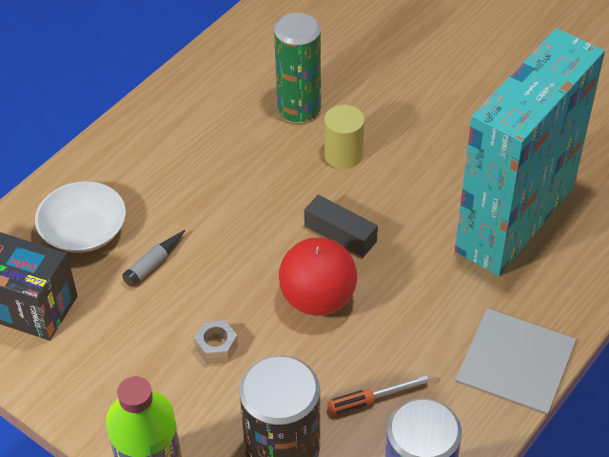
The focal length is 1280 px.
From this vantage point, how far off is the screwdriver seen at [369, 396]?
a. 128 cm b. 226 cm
a. 128 cm

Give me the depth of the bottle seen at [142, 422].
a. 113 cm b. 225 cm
a. 113 cm

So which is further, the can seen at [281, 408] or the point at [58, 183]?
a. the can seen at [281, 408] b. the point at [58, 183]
b. the point at [58, 183]

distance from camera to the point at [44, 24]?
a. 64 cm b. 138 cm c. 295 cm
c. 295 cm

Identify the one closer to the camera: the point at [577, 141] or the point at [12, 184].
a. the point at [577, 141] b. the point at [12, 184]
a. the point at [577, 141]

